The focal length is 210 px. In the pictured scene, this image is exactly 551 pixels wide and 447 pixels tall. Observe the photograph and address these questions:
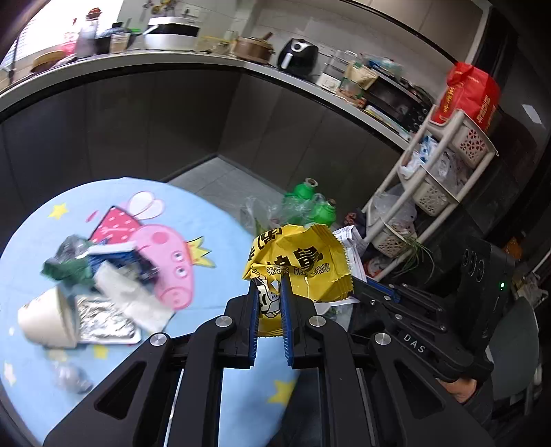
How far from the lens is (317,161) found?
4.182 feet

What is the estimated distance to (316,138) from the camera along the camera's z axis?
3.911 feet

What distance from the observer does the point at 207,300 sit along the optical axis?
0.282m

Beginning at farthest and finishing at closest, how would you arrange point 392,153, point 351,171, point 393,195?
point 351,171 → point 392,153 → point 393,195

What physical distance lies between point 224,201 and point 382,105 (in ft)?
4.113

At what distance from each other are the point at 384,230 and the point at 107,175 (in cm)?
124.6

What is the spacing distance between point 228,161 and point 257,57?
2.776 feet

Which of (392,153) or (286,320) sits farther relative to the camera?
(392,153)

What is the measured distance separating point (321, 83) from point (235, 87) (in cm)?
58.9

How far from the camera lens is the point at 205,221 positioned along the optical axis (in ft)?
1.231

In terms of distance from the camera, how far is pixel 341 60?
1031mm

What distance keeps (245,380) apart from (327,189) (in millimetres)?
1298

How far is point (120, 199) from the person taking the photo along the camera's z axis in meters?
0.330

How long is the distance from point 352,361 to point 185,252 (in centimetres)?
31.1

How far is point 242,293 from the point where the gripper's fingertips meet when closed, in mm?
193

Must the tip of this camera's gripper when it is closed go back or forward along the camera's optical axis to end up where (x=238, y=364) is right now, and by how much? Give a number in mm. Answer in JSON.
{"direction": "back", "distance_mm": 66}

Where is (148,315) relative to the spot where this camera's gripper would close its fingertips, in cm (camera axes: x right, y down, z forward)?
(-15.6, 7.3, 9.3)

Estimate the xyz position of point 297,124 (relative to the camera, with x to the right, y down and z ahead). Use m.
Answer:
(0.168, -0.661, 1.190)

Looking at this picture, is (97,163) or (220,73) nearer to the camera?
(97,163)

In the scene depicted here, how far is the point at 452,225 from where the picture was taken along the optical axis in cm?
64.1

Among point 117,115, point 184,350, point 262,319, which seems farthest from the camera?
point 117,115

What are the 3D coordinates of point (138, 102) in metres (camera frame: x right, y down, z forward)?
(-0.557, -0.545, 0.637)

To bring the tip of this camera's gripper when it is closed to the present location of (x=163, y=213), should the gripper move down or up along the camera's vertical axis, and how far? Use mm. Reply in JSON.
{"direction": "up", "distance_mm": 68}

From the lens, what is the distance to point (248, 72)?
1094 millimetres

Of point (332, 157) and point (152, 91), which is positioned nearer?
point (152, 91)

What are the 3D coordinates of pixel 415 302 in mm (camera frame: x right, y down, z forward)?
(145, 71, 167)

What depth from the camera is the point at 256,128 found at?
1.318m
